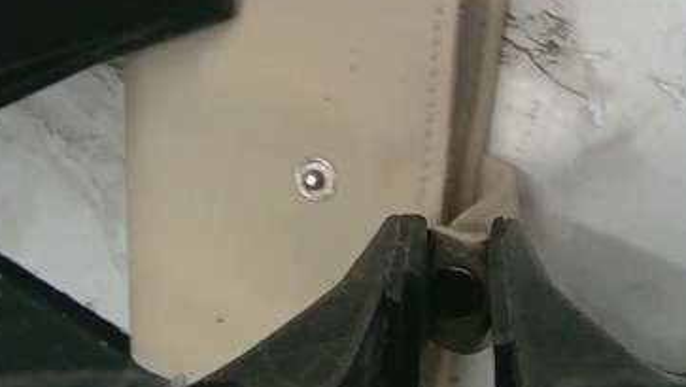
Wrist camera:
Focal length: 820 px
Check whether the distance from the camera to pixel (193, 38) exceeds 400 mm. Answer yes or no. no
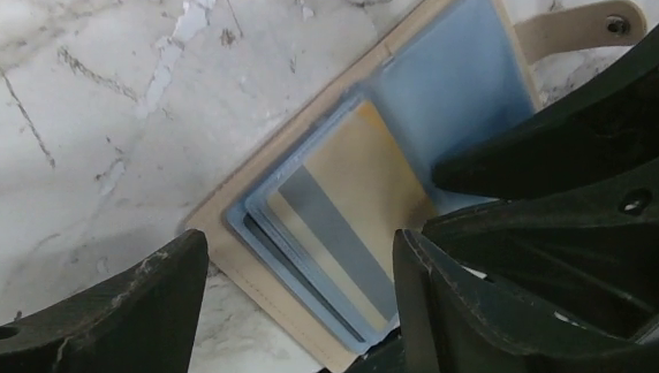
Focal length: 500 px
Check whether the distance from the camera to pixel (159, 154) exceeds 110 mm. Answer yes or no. yes
